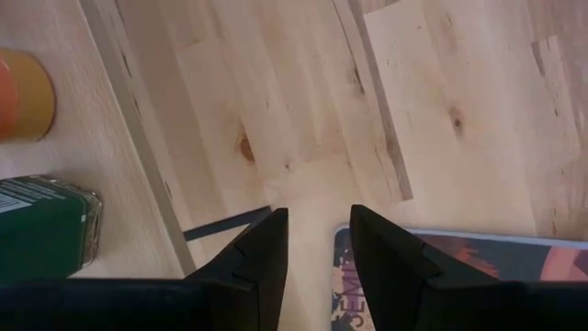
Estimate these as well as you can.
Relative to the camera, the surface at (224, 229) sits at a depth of 305 millimetres.
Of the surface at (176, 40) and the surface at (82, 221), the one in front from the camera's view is the surface at (82, 221).
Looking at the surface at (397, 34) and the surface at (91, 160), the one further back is the surface at (397, 34).
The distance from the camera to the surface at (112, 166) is 149 millimetres.
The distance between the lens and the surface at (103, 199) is 152 millimetres.
